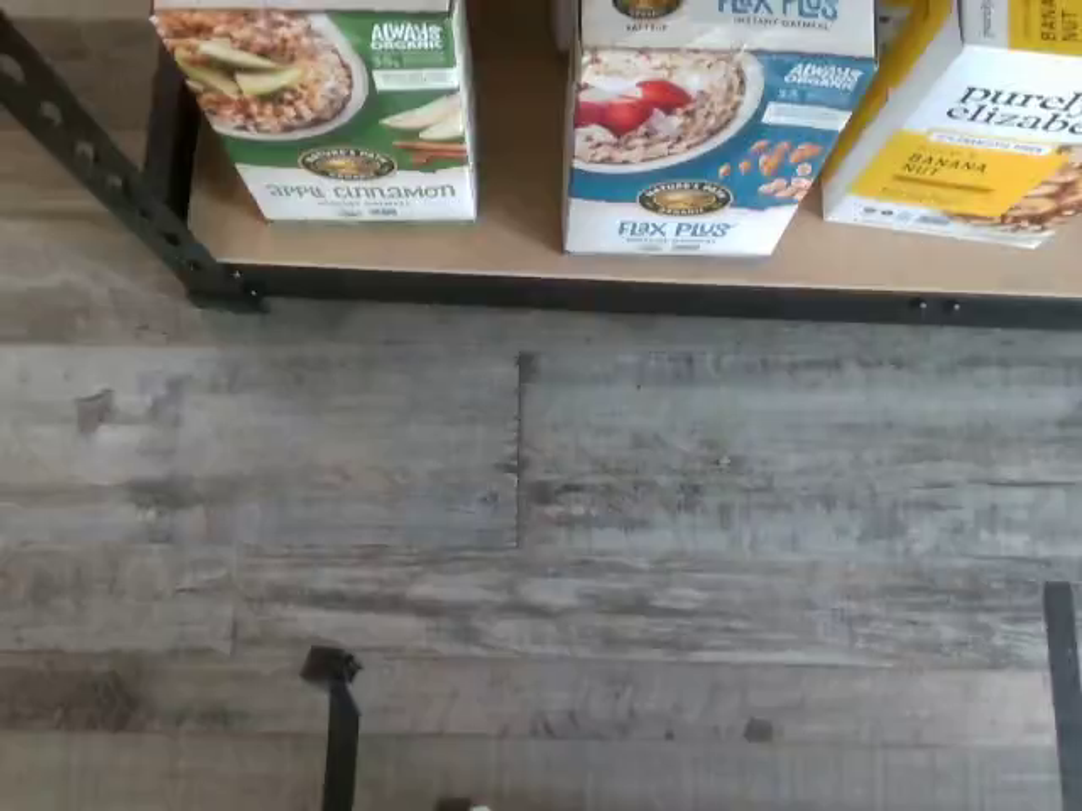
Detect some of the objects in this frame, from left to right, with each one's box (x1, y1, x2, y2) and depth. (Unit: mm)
- green oatmeal box: [152, 0, 477, 221], 484 mm
- blue oatmeal box: [565, 0, 876, 257], 477 mm
- yellow white cereal box: [823, 0, 1082, 248], 490 mm

